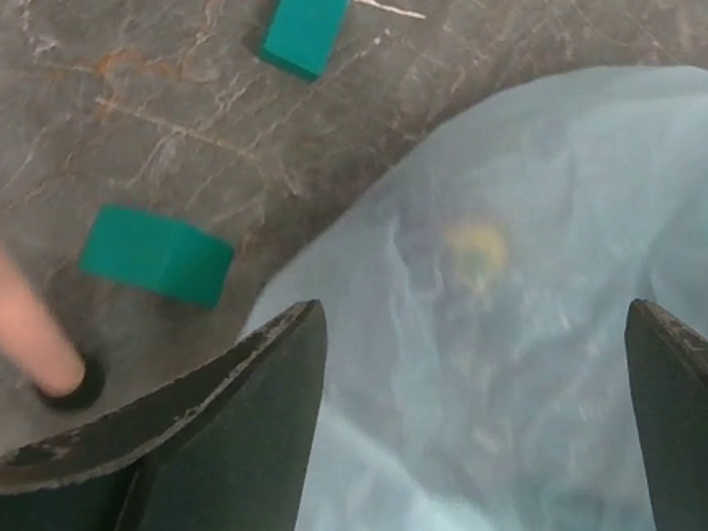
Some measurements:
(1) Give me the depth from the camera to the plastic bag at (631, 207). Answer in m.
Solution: 0.234 m
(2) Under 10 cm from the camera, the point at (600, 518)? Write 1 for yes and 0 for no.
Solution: 0
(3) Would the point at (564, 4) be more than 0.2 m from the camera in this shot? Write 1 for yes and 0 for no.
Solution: 1
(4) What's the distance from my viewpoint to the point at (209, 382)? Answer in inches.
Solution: 4.1 in
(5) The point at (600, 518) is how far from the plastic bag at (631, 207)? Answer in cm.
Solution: 10.2 cm
